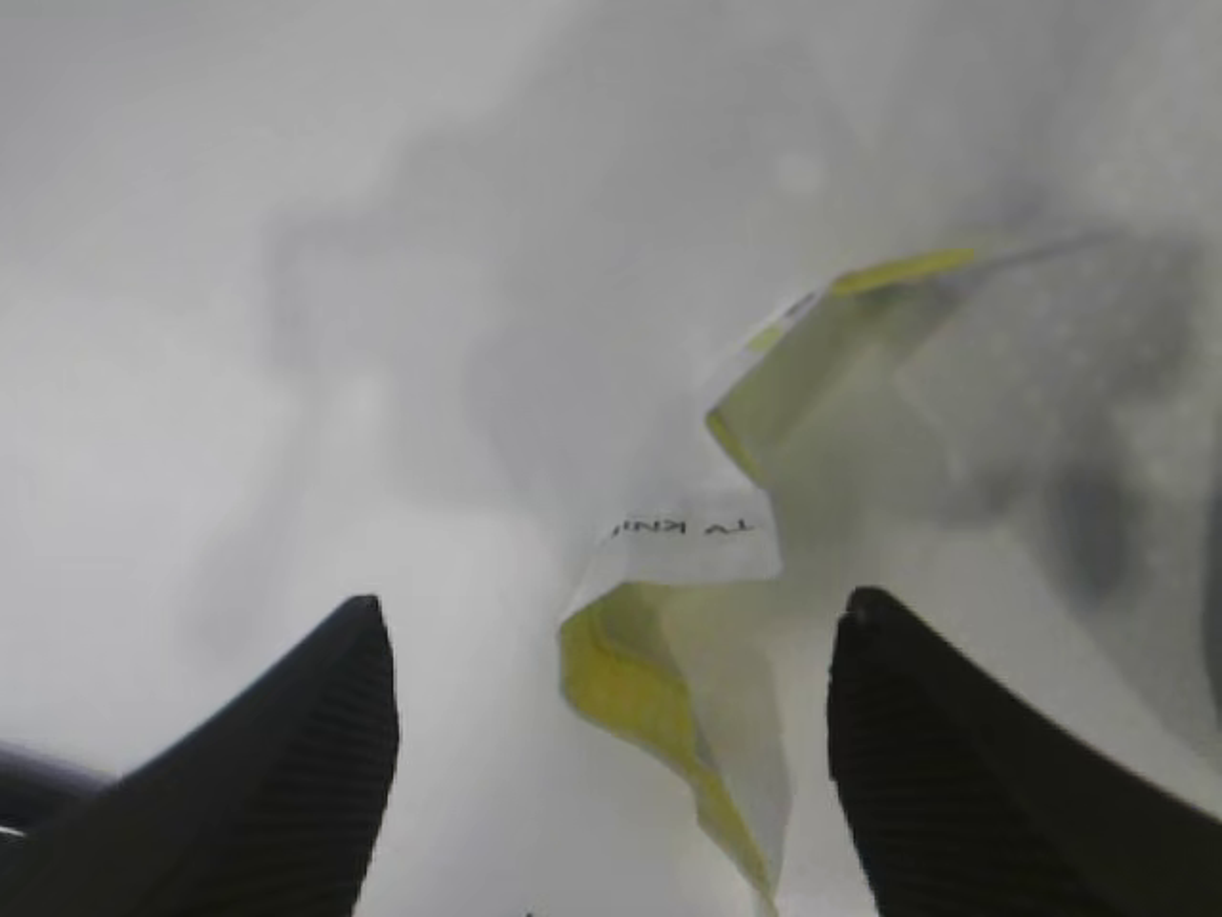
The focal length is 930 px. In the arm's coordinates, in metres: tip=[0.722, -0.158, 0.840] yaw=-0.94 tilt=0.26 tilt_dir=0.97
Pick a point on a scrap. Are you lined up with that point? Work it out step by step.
Scrap: pixel (699, 541)
Where the gripper would land: (621, 528)
Offset right in the image ≈ 0.014 m
Offset up in the image ≈ -0.003 m
Image right, in the arm's axes = (cos(yaw), sin(yaw)) = (cos(-0.94), sin(-0.94)) = (0.590, -0.808)
Image up, in the arm's axes = (-sin(yaw), cos(yaw)) = (0.808, 0.590)
Move = offset right · image right + offset up · image up = 0.014 · (0.590, -0.808) + (-0.003) · (0.808, 0.590) = (0.006, -0.013) m
Target = tip + move = (0.722, -0.158) + (0.006, -0.013) = (0.728, -0.171) m
Length of the move = √(0.006² + (-0.013)²) = 0.014 m
Lined up (within 0.02 m)? 0.014 < 0.02, so yes
